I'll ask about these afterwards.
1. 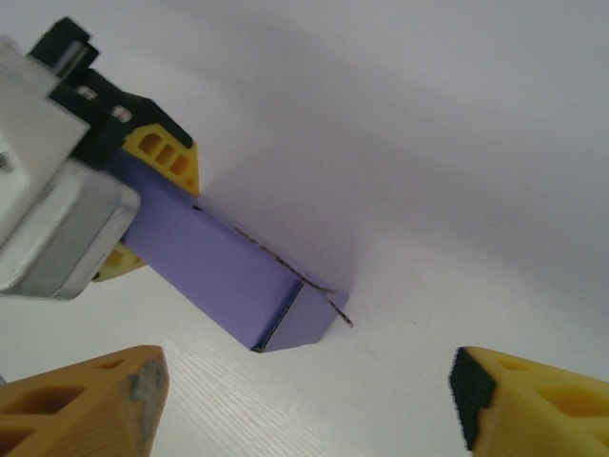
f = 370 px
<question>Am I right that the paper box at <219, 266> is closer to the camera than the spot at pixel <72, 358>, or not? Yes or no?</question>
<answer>yes</answer>
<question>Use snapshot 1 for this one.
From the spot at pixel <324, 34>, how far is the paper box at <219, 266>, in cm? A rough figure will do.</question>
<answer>around 25 cm</answer>
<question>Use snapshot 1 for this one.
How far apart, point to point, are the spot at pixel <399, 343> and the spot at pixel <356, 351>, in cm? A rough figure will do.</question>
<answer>around 3 cm</answer>
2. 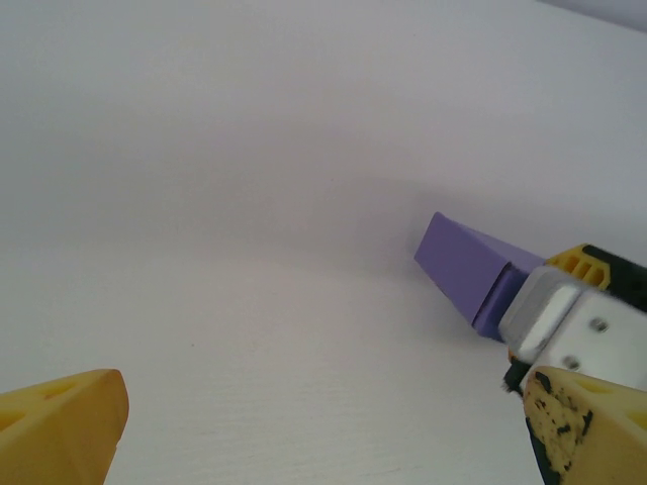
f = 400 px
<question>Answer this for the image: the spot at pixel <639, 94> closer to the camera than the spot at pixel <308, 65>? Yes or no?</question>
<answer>no</answer>
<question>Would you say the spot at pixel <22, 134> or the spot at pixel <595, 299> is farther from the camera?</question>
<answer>the spot at pixel <22, 134></answer>
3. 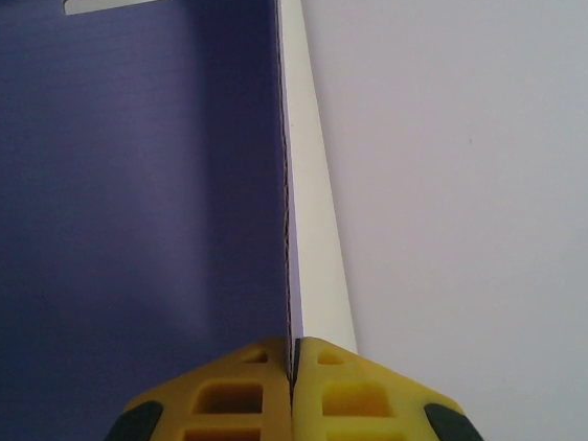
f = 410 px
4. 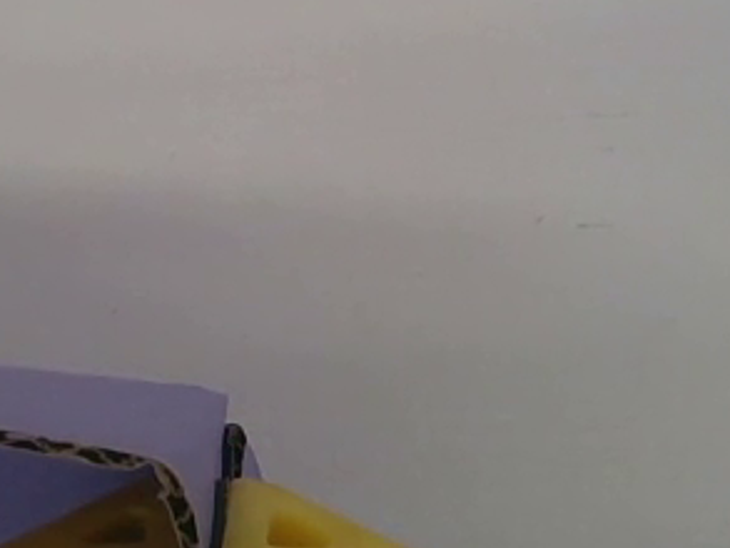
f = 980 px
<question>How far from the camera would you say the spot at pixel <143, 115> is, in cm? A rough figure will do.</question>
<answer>around 25 cm</answer>
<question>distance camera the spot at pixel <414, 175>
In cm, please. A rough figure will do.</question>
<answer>around 25 cm</answer>
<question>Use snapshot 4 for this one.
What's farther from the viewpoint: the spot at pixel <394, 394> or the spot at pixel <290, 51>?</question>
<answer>the spot at pixel <290, 51></answer>
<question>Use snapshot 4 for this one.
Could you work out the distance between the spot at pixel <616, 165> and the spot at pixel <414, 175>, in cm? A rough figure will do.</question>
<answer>around 5 cm</answer>
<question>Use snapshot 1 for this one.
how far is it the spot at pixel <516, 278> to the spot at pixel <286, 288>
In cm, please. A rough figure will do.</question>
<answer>around 16 cm</answer>
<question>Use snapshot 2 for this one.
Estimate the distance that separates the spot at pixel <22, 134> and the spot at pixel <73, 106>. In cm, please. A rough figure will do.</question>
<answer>around 4 cm</answer>
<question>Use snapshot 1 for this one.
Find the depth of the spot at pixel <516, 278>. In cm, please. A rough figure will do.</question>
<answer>around 23 cm</answer>
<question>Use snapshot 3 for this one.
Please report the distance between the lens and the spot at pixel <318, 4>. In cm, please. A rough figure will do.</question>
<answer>around 47 cm</answer>
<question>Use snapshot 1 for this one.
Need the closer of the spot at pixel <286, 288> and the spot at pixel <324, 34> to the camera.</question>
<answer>the spot at pixel <286, 288></answer>
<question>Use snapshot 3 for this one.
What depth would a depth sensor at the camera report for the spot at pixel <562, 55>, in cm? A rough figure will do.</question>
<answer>around 41 cm</answer>
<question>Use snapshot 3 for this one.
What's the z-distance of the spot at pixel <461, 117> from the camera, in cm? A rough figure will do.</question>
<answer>around 46 cm</answer>
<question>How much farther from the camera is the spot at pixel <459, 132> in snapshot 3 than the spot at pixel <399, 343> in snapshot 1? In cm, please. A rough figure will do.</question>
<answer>22 cm</answer>
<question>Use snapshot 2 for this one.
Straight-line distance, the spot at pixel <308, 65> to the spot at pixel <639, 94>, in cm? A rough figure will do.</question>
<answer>around 44 cm</answer>
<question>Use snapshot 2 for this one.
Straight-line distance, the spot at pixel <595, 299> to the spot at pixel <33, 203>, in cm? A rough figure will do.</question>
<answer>around 31 cm</answer>
